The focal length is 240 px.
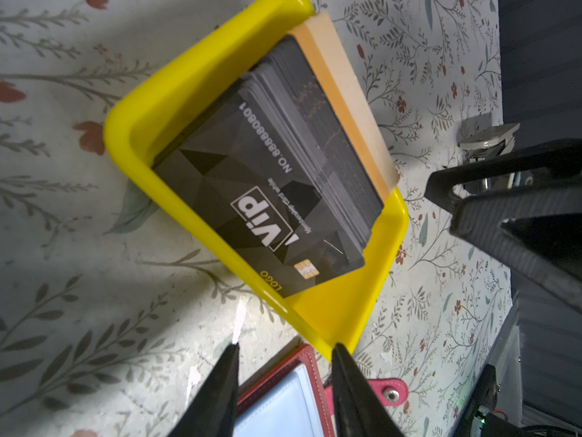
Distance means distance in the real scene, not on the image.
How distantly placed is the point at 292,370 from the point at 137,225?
0.359 ft

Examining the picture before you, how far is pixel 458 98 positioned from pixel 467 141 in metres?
0.049

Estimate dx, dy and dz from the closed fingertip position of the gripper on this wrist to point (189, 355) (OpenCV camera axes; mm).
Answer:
(-44, 8, 16)

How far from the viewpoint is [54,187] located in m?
0.081

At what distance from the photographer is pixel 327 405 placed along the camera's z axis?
16.3 cm

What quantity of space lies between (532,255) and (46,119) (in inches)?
6.86

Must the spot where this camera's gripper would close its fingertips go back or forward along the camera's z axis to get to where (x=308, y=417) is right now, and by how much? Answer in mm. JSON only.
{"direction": "forward", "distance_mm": 52}

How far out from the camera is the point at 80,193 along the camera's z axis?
0.085 m

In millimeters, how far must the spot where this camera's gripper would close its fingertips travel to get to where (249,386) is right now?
55

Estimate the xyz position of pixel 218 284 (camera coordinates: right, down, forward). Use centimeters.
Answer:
(-3.6, 3.1, 11.9)

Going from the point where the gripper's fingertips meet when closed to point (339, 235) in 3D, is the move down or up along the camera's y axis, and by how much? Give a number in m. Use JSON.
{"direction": "up", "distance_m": 0.044}

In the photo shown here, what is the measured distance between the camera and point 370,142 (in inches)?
4.54

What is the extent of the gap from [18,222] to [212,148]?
0.218ft

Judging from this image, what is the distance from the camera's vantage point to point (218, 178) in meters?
0.087

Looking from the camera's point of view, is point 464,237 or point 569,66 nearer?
point 464,237

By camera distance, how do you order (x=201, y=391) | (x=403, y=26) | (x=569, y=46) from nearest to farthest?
(x=201, y=391) < (x=403, y=26) < (x=569, y=46)

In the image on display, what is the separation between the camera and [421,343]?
25.9cm

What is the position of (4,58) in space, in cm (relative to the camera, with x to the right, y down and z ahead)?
(-9.0, -4.7, 7.3)

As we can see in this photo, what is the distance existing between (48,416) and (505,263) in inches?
6.73

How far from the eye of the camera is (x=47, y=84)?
0.079 m

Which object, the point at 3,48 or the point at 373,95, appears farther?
the point at 373,95

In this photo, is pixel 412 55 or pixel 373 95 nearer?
pixel 373 95

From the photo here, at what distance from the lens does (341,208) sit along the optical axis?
10.2 centimetres

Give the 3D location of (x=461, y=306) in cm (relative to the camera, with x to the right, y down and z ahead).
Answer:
(22.3, 10.8, 32.9)

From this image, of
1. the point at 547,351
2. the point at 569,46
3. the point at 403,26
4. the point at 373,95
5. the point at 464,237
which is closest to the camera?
the point at 464,237

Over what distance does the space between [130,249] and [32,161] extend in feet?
0.132

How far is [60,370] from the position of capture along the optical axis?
0.273 ft
